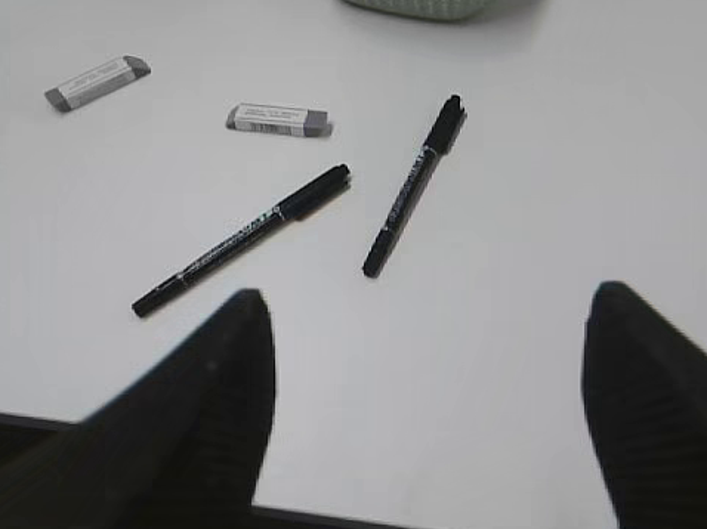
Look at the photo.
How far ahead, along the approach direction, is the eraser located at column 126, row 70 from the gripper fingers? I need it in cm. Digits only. 37.4
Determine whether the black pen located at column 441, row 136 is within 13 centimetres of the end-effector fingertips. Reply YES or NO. NO
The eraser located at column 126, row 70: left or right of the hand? left
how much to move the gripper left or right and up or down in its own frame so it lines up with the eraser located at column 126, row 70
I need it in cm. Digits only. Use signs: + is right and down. -19.3, 5.2
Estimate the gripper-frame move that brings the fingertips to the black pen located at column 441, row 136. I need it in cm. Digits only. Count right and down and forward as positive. 1.1, 7.9, 31.5
